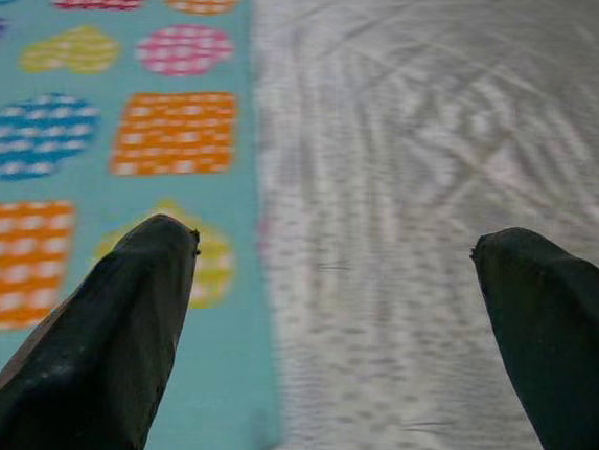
What depth would a depth sensor at the camera report for the spot at pixel <570, 77> (centimetres)? Just the number.
61.9

How far away does the spot at pixel <327, 28> sit from the point where this was shot (centimetres)? Just the number.
66.4

How far does the spot at pixel <118, 133> lie from the point of view of this shot (centimetres)? Just the number.
50.0

So how far away from us is the spot at pixel <471, 19> in this picture (centimetres)? Just the number.
70.6

